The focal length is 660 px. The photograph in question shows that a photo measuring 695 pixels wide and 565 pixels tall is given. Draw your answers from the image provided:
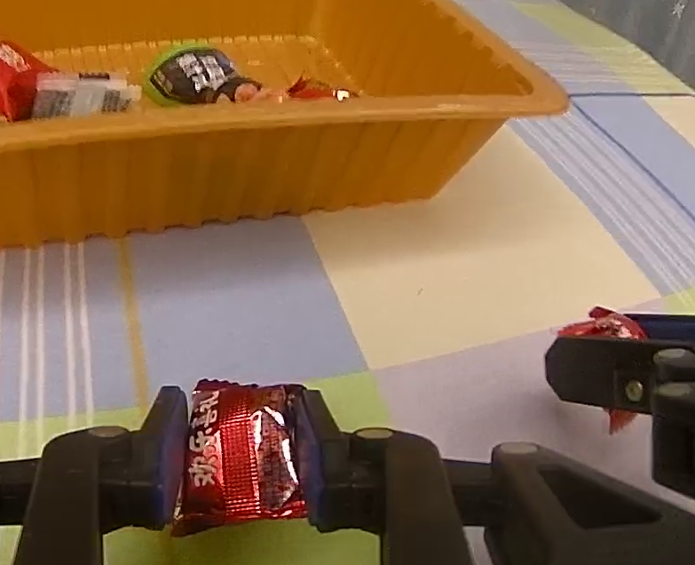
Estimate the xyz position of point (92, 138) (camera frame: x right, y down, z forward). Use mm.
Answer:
(-71, -41, 174)

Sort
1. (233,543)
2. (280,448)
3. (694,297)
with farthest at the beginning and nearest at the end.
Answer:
(694,297) → (233,543) → (280,448)

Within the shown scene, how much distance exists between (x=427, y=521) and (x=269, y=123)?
14.6 centimetres

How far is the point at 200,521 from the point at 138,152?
0.12 m

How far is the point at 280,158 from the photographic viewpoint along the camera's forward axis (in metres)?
0.23

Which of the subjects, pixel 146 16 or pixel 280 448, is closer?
pixel 280 448

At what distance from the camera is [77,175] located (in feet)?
0.64

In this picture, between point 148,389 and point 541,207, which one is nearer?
point 148,389

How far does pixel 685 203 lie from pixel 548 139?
9.0 cm

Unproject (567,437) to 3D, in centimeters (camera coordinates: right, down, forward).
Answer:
(7.4, 5.1, 20.8)

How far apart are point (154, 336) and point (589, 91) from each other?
0.36m

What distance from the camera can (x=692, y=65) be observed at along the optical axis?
1.08 meters

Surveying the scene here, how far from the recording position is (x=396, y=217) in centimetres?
27.9

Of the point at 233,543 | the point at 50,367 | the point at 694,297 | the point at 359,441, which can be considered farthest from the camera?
the point at 694,297

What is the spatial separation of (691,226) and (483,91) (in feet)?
0.48

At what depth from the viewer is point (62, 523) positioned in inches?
2.77

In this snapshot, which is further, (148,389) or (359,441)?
(148,389)

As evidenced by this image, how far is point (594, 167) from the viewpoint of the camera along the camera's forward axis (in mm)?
351

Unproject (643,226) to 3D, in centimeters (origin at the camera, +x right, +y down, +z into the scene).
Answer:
(15.3, -2.6, 31.5)

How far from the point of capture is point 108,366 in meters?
0.19

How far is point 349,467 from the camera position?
0.334 ft

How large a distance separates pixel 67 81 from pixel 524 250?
21.6 cm

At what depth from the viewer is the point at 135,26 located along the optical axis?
13.34 inches
